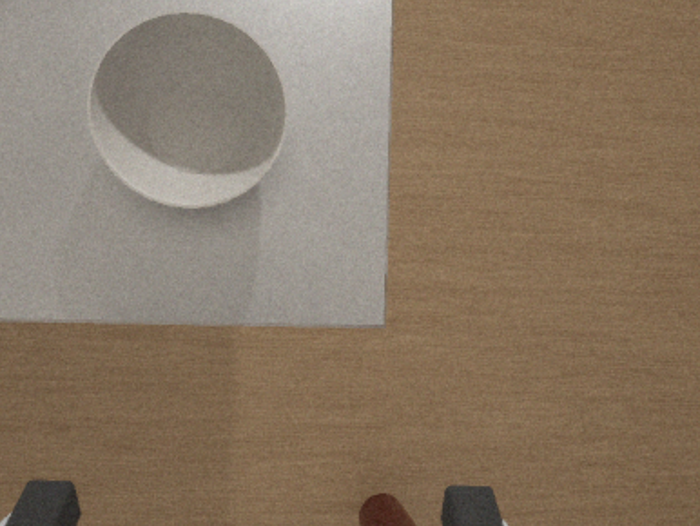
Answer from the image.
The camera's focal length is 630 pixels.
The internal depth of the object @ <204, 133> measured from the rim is 0.038 m.
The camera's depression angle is 80 deg.
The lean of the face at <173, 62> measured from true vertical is 42 deg.
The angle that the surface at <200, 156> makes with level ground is 0 deg.
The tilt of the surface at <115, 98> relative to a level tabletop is 61 deg.
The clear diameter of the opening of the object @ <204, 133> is 0.083 m.
